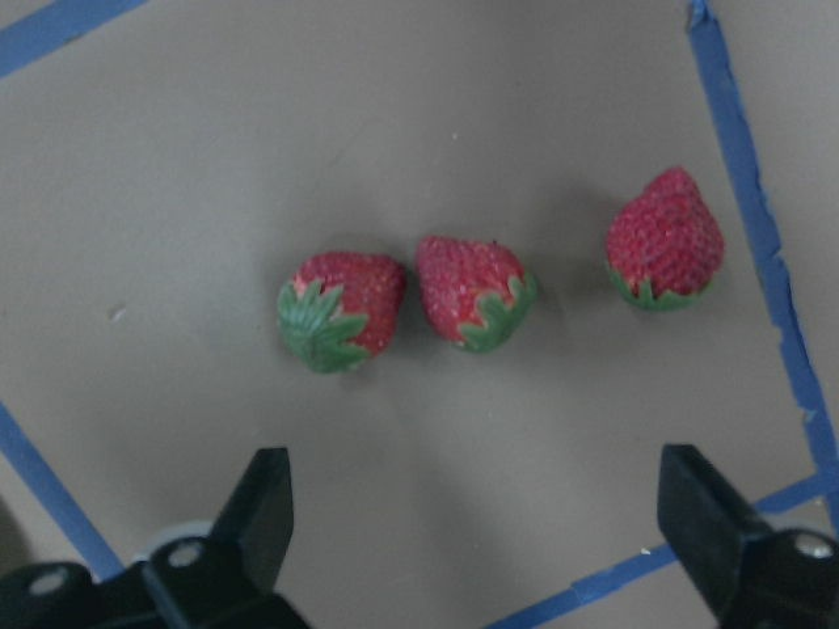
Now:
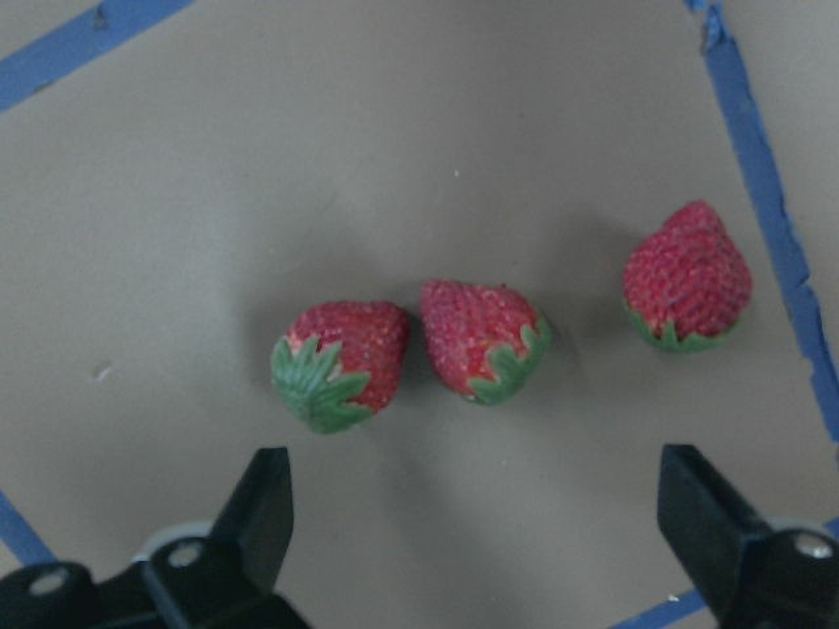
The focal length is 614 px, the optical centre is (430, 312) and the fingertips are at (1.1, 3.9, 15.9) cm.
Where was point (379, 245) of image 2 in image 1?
[381, 202]
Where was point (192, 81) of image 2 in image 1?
[212, 40]
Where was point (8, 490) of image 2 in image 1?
[25, 425]
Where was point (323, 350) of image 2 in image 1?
[325, 293]
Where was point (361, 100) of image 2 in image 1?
[368, 64]
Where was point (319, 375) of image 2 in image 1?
[321, 315]
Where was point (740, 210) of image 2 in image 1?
[717, 181]
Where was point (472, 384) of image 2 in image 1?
[462, 329]
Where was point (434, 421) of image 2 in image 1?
[426, 370]
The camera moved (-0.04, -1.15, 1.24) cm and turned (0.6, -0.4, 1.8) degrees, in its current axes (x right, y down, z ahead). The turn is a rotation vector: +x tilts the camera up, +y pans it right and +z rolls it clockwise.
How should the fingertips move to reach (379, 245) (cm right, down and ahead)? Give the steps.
In image 1: (381, 202)
Lens distortion: small
With the camera's turn undone = (381, 202) rotated by (-0.6, 0.4, -1.8) degrees = (382, 210)
Disparity in y = 210 - 245 = -35 px
Pixels from centre = 210 - 312 = -102 px
Depth = (focal length * move down - pixels from centre * move ahead) / disparity = (614 * (-1.15) - (-102) * 1.24) / (-35) = (-706.1 - (-126.48)) / (-35) = -579.62 / (-35) = 16.6 cm
Right of the camera = (x - centre x) * depth / focal length = (379 - 430) * 16.6 / 614 = -1.4 cm
Down from the camera = (y - centre y) * depth / focal length = (245 - 312) * 16.6 / 614 = -1.8 cm
From the fingertips = (right, down, depth) - fingertips = (-1.4, -1.8, 16.6) - (1.1, 3.9, 15.9) = (-2.5, -5.7, 0.7) cm
If I closed now, would that point be between the fingertips? no
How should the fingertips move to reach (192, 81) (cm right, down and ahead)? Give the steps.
In image 1: (212, 40)
Lens distortion: small
With the camera's turn undone = (212, 40) rotated by (-0.6, 0.4, -1.8) degrees = (210, 55)
Disparity in y = 55 - 81 = -26 px
Pixels from centre = 55 - 312 = -257 px
Depth = (focal length * move down - pixels from centre * move ahead) / disparity = (614 * (-1.15) - (-257) * 1.24) / (-26) = (-706.1 - (-318.68)) / (-26) = -387.42 / (-26) = 14.9 cm
Right of the camera = (x - centre x) * depth / focal length = (192 - 430) * 14.9 / 614 = -5.8 cm
Down from the camera = (y - centre y) * depth / focal length = (81 - 312) * 14.9 / 614 = -5.6 cm
From the fingertips = (right, down, depth) - fingertips = (-5.8, -5.6, 14.9) - (1.1, 3.9, 15.9) = (-6.9, -9.5, -1.0) cm
If I closed now, would that point be between the fingertips? no
